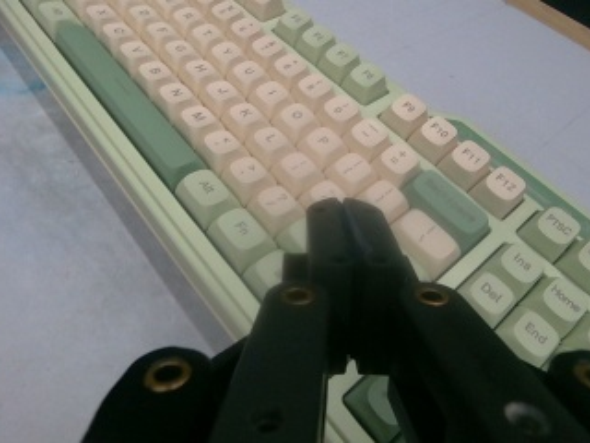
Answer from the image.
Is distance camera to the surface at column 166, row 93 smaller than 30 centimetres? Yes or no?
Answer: Yes.
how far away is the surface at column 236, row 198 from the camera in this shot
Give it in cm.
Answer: 16.4 centimetres.
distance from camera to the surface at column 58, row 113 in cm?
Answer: 21.0 centimetres.
